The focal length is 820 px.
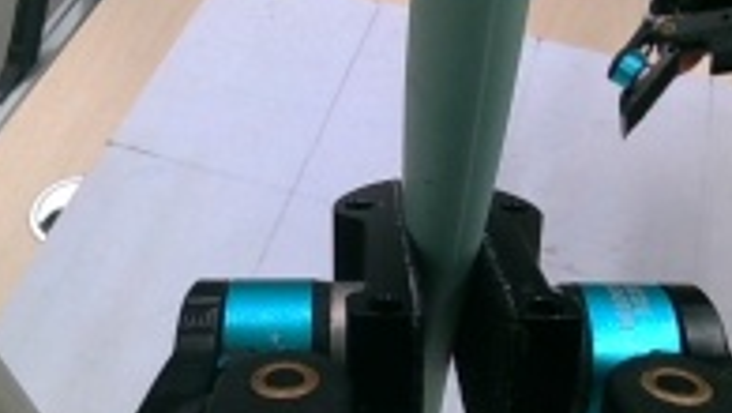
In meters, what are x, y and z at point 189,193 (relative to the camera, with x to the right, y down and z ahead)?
(-0.112, -0.008, 0.516)

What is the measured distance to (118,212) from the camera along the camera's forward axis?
50.6 cm

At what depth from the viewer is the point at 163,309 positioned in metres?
0.468

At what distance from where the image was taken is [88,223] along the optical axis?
500mm

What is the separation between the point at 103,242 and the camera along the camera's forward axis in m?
0.492

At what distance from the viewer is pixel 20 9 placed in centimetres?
138.6

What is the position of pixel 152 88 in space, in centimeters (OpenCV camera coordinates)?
(-15.0, -8.3, 56.8)

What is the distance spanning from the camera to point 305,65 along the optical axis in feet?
1.926

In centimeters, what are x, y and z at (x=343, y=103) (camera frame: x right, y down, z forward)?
(-1.6, -7.1, 56.7)

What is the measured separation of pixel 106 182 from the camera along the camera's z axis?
0.518 meters

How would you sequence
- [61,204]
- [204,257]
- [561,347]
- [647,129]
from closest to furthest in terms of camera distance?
[561,347] → [204,257] → [61,204] → [647,129]

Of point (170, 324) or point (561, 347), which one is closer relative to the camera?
point (561, 347)

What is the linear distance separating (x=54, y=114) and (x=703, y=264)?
17.55 inches

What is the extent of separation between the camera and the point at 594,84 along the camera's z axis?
58.5 cm

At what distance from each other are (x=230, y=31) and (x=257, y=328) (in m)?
0.548

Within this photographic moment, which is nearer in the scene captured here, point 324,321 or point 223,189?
point 324,321

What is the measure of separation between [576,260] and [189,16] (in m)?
0.353

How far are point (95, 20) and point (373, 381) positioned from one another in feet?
2.020

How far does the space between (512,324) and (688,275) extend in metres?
0.450

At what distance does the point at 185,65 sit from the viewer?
58.3 cm

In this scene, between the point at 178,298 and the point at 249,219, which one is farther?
the point at 249,219

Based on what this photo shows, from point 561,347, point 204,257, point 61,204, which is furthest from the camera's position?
point 61,204

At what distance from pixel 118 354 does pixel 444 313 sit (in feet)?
1.268
